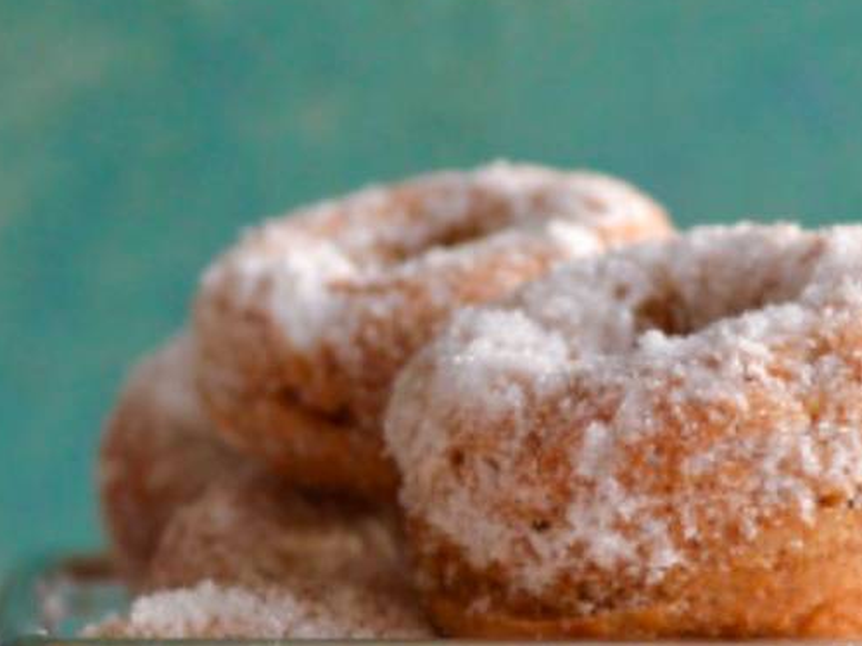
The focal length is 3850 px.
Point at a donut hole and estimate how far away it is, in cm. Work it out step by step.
Pixel: (710, 301)
Endpoints: (633, 316), (793, 282)
Apparent span = sqrt((793 - 633)^2 + (316 - 282)^2) = 164 px
True span: about 1.7 cm
Depth = focal length * true span / apparent span = 3850 * 1.7 / 164 = 39.9 cm
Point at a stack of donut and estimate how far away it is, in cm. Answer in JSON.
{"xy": [608, 520], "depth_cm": 36.8}
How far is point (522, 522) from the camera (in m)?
0.373
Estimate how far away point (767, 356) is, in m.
0.372
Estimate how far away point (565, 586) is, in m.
0.373
